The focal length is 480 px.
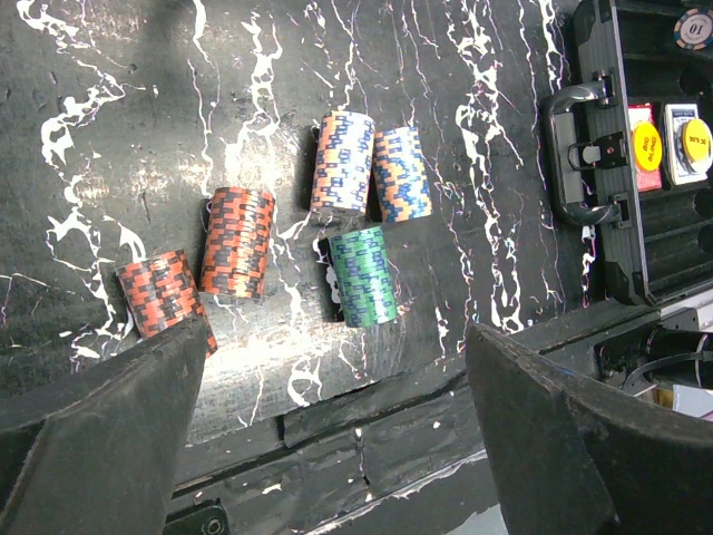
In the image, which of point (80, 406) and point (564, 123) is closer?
point (80, 406)

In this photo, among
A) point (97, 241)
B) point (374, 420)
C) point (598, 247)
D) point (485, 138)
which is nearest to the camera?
point (97, 241)

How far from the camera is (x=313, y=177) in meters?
0.343

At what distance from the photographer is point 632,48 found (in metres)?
0.548

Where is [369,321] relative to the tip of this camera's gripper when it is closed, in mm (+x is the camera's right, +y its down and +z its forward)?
(16, 19, 191)

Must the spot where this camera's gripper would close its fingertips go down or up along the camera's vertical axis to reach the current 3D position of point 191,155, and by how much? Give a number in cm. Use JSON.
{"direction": "up", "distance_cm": 9.3}

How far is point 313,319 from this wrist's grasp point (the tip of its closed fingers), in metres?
0.212

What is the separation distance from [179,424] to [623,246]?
1.613 feet

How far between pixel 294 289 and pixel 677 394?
1.717 ft

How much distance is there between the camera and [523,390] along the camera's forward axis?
0.103 meters

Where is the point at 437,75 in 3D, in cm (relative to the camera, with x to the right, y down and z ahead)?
(7.0, -16.6, 42.0)

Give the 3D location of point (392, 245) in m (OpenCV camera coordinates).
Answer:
(0.029, -0.017, 0.394)

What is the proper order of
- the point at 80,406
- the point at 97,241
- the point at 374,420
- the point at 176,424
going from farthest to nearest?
1. the point at 374,420
2. the point at 97,241
3. the point at 176,424
4. the point at 80,406

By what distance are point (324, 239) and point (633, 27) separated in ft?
1.472

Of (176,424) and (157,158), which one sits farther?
(157,158)

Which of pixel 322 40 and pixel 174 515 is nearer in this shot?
pixel 174 515

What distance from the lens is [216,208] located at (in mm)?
297

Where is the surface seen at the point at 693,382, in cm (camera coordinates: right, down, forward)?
(35.1, 12.0, 50.7)

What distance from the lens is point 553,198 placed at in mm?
493

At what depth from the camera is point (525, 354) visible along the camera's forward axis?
0.365ft

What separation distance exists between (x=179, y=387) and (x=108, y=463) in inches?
1.52

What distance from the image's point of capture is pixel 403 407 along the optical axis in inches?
16.01

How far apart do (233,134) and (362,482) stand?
0.926 feet

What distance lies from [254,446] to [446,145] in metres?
0.292

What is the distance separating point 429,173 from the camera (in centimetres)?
41.4

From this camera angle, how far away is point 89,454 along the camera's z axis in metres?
0.080

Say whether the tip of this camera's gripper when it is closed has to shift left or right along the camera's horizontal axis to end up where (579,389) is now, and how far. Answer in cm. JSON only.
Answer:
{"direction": "right", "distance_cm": 4.9}
